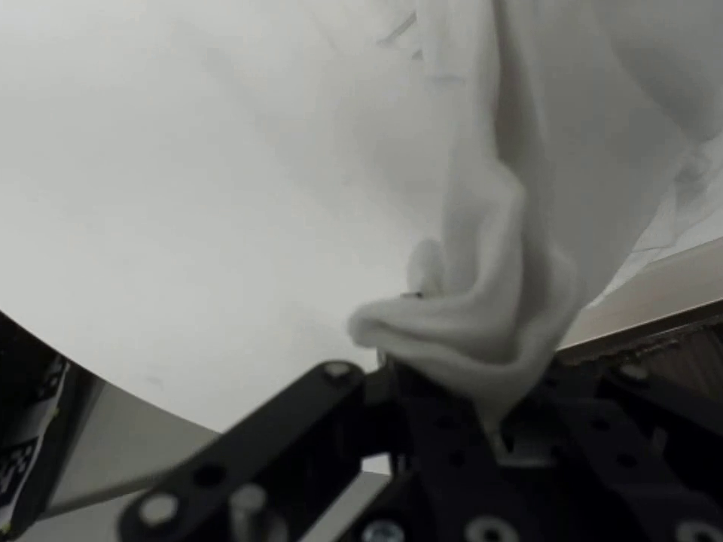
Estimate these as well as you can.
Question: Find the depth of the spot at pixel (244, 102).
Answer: About 0.327 metres.

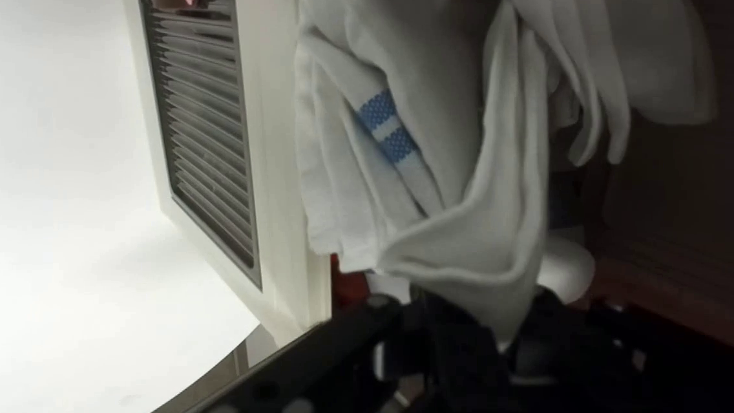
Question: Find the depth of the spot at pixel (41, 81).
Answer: About 0.422 metres.

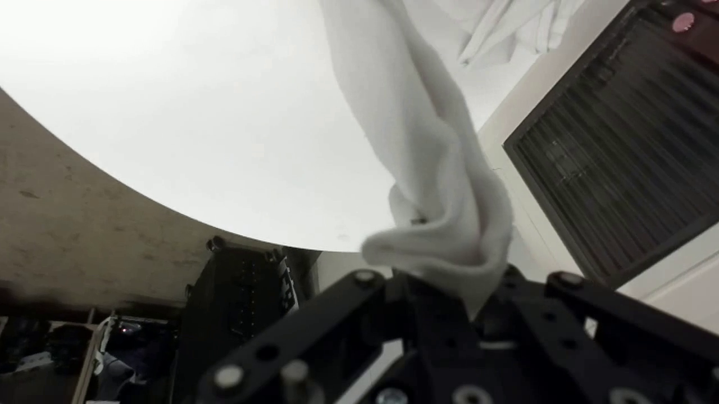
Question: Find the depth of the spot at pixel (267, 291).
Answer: About 1.742 metres.

